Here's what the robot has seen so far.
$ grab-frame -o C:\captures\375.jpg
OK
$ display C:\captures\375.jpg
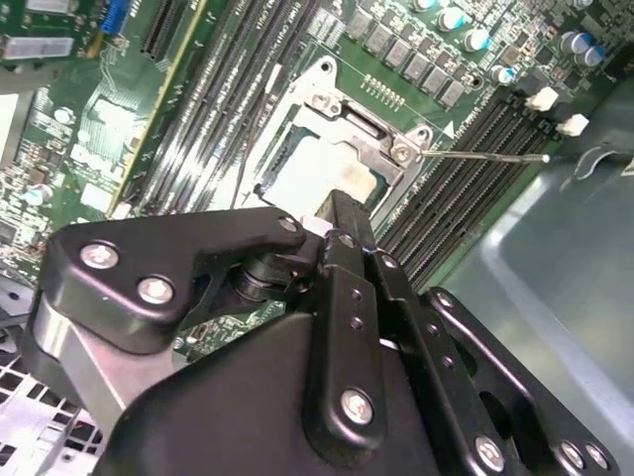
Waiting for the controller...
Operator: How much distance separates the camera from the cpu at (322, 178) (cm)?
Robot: 19.5
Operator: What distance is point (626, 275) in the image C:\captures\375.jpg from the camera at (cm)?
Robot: 14.3
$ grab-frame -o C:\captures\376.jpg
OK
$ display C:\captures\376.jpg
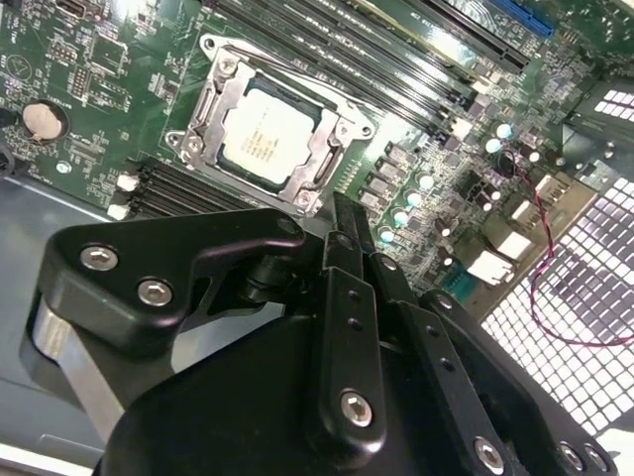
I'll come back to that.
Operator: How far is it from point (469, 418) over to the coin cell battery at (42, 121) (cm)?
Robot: 25.2
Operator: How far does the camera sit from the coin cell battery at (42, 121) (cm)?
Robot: 21.7
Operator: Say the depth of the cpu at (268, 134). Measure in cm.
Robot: 21.9
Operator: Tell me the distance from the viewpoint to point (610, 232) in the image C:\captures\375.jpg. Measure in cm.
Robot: 15.7
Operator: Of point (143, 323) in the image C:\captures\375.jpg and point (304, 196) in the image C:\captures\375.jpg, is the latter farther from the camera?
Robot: yes
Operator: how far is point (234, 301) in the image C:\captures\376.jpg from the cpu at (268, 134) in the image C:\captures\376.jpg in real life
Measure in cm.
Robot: 13.4
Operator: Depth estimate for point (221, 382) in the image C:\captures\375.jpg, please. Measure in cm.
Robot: 6.3
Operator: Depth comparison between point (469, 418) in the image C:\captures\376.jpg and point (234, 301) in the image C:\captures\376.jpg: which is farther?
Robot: point (234, 301) in the image C:\captures\376.jpg
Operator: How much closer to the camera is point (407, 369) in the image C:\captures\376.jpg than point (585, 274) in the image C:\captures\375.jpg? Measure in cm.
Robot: 7.1
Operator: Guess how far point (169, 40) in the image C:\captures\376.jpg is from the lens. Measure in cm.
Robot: 20.3
